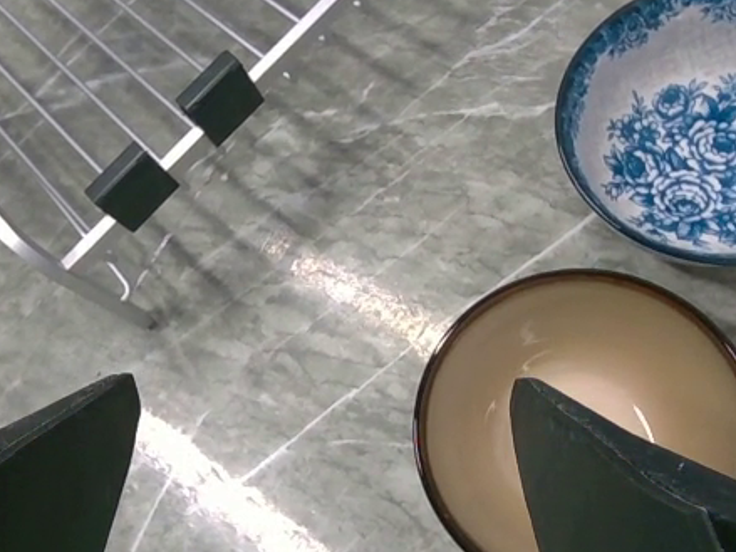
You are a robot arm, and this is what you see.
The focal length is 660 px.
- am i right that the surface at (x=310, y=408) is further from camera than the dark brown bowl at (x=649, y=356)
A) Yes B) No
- A
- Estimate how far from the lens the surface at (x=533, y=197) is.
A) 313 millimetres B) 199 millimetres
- A
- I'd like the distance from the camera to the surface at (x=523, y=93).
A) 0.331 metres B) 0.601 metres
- A
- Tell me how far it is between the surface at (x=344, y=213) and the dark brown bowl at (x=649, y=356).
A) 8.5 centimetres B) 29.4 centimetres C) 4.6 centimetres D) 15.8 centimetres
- D
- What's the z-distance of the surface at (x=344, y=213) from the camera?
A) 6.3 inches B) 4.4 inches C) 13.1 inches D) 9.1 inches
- C
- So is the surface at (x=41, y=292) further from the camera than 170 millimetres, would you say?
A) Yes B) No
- A
